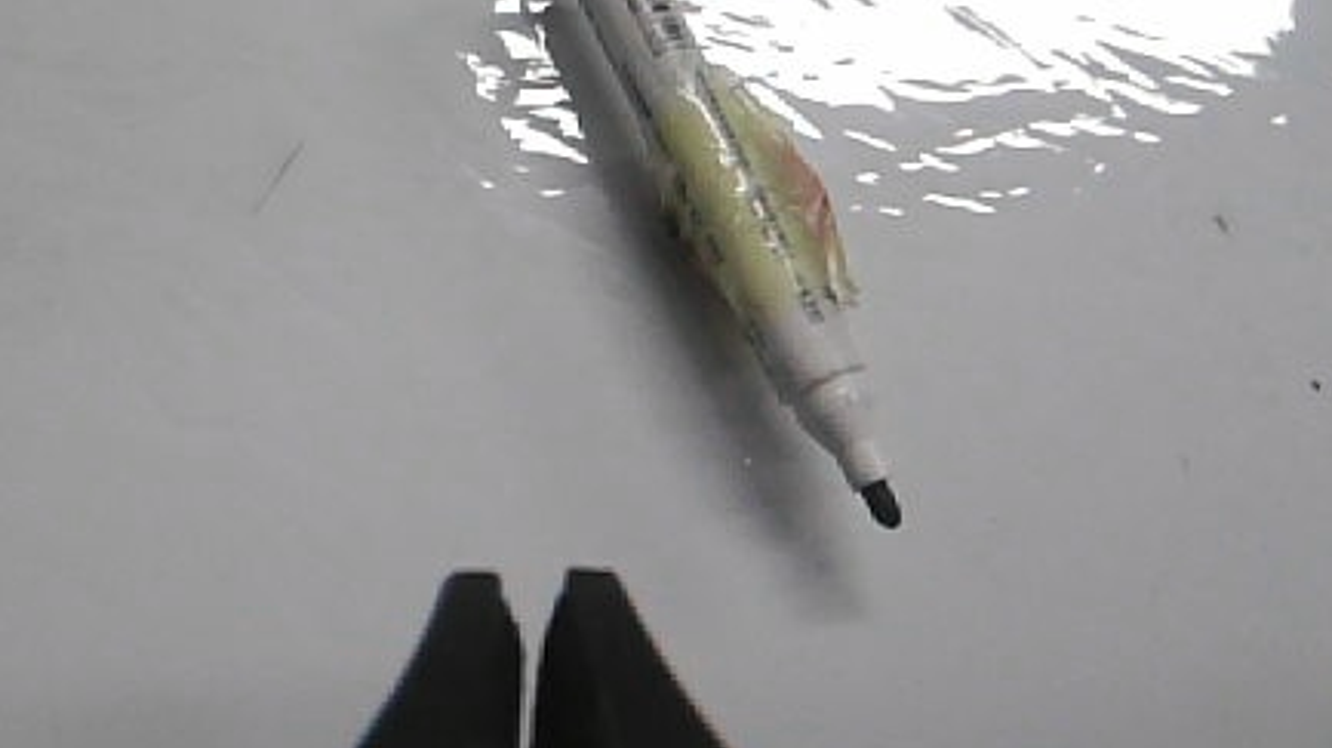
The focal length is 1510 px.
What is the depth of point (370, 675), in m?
0.26
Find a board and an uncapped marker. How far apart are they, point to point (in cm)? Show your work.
Board: at (7, 346), depth: about 27.7 cm
Uncapped marker: at (721, 189), depth: about 26.5 cm
Gap in the image plane: about 13.1 cm
Depth gap = 27.7 - 26.5 = 1.2 cm
Straight-line distance = sqrt(gap in the image plane^2 + depth gap^2) = sqrt(13.1^2 + 1.2^2) = 13.2 cm
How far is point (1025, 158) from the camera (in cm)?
29.8
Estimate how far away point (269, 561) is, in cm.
26.4
